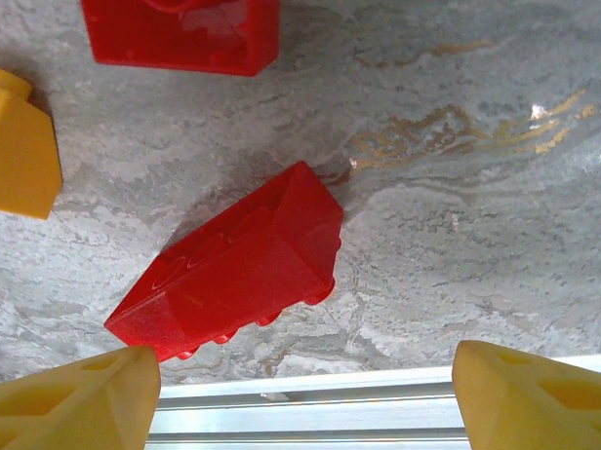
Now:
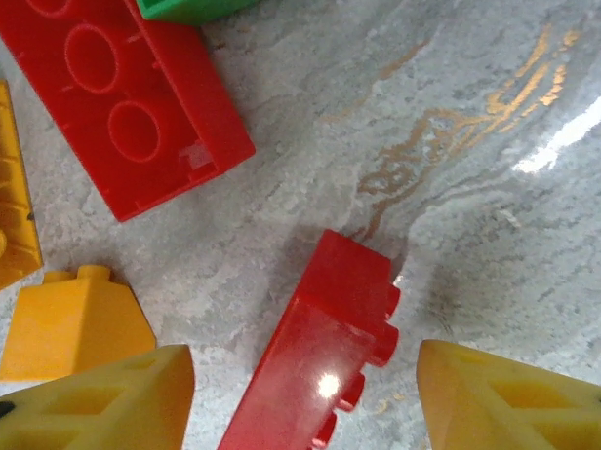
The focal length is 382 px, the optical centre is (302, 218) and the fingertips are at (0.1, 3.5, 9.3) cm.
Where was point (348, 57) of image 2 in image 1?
[417, 14]
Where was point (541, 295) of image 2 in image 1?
[437, 283]
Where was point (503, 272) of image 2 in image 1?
[423, 257]
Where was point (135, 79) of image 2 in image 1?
out of view
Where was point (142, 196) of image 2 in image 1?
[140, 48]
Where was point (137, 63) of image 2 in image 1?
out of view
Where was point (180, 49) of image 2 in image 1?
out of view
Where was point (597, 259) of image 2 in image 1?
[489, 275]
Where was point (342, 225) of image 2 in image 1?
[318, 163]
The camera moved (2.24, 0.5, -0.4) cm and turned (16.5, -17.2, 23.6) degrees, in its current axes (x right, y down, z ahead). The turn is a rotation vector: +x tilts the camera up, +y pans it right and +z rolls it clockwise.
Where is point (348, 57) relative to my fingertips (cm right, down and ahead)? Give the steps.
Match in image 1: (417, 14)
Lens distortion: small
Corrected for the turn = (417, 14) rotated by (-16.5, 17.2, -23.6) degrees = (458, 74)
Disparity in x = 458 - 348 = 110 px
Pixels from centre = 458 - 302 = 156 px
Depth = (focal length * move right - pixels from centre * move ahead) / disparity = (382 * 2.24 - 156 * (-0.4)) / 110 = (855.68 - (-62.4)) / 110 = 918.08 / 110 = 8.3 cm
Right of the camera = (x - centre x) * depth / focal length = (348 - 302) * 8.3 / 382 = 1.0 cm
Down from the camera = (y - centre y) * depth / focal length = (57 - 218) * 8.3 / 382 = -3.5 cm
From the fingertips = (right, down, depth) - fingertips = (1.0, -3.5, 8.3) - (0.1, 3.5, 9.3) = (0.9, -7.0, -1.0) cm
Between the fingers? no
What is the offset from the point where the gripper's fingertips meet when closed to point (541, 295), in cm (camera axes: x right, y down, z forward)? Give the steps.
Match in image 1: (437, 283)
Lens distortion: small
Corrected for the turn = (437, 283) rotated by (-16.5, 17.2, -23.6) degrees = (649, 320)
Disparity in x = 649 - 541 = 108 px
Pixels from centre = 649 - 302 = 347 px
Depth = (focal length * move right - pixels from centre * move ahead) / disparity = (382 * 2.24 - 347 * (-0.4)) / 108 = (855.68 - (-138.8)) / 108 = 994.48 / 108 = 9.2 cm
Right of the camera = (x - centre x) * depth / focal length = (541 - 302) * 9.2 / 382 = 5.8 cm
Down from the camera = (y - centre y) * depth / focal length = (295 - 218) * 9.2 / 382 = 1.9 cm
From the fingertips = (right, down, depth) - fingertips = (5.8, 1.9, 9.2) - (0.1, 3.5, 9.3) = (5.7, -1.6, -0.1) cm
Between the fingers? no
